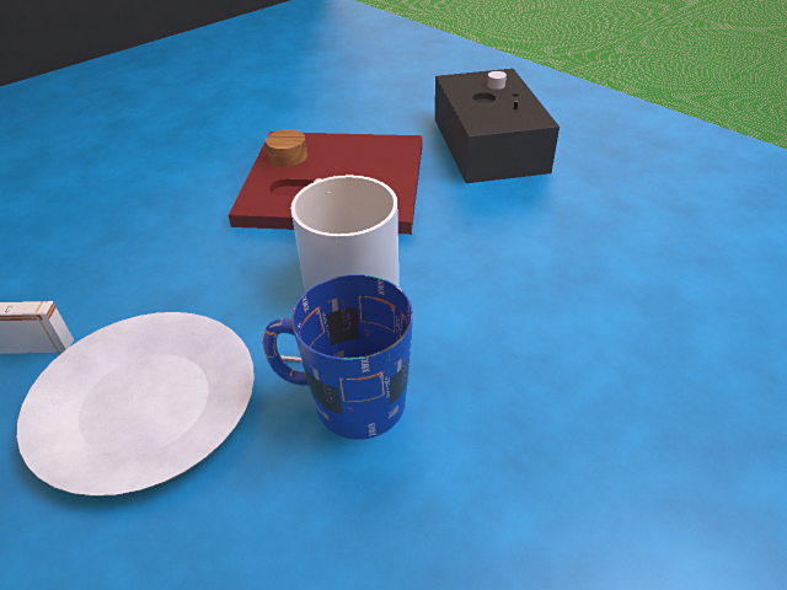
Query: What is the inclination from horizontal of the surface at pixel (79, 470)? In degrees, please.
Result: 17
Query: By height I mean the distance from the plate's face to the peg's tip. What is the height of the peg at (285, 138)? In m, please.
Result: 0.022
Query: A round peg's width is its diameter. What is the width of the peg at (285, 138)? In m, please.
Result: 0.044
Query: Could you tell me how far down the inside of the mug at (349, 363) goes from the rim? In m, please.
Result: 0.085
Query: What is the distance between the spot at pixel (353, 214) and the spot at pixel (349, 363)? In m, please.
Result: 0.218
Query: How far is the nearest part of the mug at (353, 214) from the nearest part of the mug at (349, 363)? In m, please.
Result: 0.052
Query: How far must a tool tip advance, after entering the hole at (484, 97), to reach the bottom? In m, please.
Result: 0.008
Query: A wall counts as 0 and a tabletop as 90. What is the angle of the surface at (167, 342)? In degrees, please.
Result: 66
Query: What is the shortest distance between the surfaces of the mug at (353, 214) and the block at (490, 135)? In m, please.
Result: 0.158
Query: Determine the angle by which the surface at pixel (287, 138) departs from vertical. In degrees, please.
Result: 90
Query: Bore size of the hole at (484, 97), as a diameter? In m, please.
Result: 0.027
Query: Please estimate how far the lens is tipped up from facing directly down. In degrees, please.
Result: 47
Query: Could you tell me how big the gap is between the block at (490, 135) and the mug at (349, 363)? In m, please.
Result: 0.277
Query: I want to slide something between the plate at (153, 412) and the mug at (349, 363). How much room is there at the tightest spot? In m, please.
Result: 0.023
